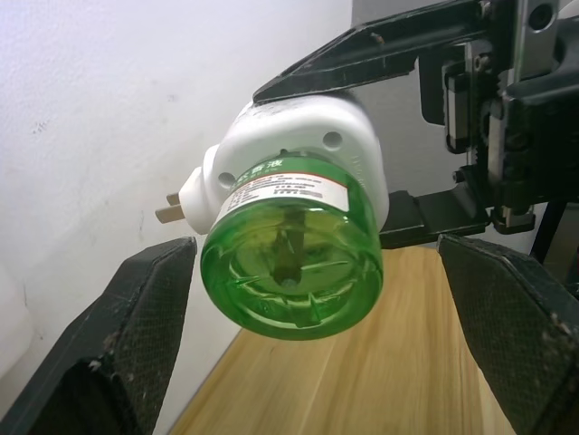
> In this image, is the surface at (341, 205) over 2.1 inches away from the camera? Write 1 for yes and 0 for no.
1
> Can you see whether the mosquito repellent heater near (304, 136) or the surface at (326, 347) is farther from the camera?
The surface at (326, 347).
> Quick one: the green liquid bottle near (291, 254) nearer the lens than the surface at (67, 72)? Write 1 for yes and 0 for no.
1
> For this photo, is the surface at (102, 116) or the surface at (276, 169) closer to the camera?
The surface at (276, 169).
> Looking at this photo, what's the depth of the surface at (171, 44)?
9.1 inches.
